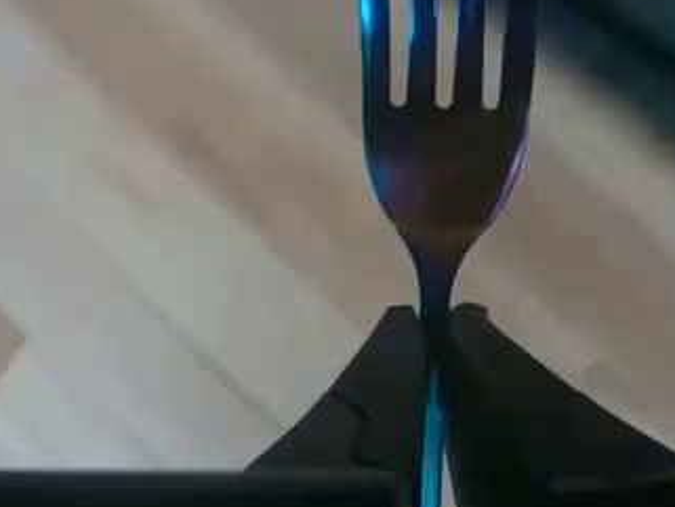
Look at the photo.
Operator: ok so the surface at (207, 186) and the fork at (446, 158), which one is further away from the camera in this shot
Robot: surface at (207, 186)
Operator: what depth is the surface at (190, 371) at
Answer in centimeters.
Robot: 24
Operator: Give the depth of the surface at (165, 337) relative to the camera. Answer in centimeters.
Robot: 24
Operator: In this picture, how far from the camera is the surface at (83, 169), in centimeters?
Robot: 24
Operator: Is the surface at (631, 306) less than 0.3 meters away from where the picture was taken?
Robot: Yes
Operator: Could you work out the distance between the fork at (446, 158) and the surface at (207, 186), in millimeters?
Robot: 140
